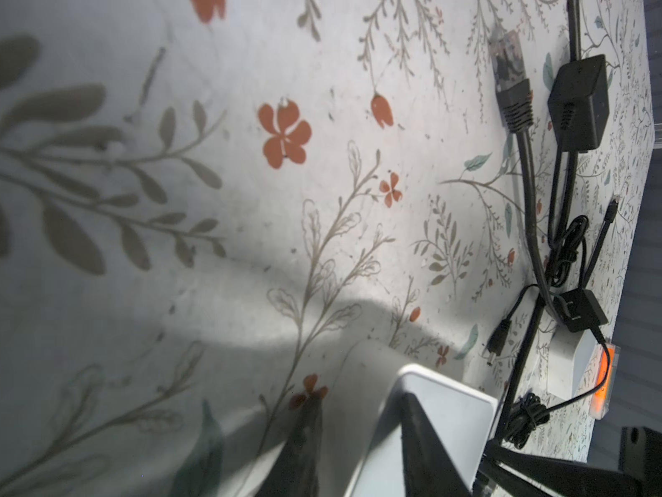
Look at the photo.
Along the camera's viewing axis, the black power adapter @ (x=578, y=96) is 7.3 in out.
The breadth of the black power adapter @ (x=578, y=96) is about 1.7 in.
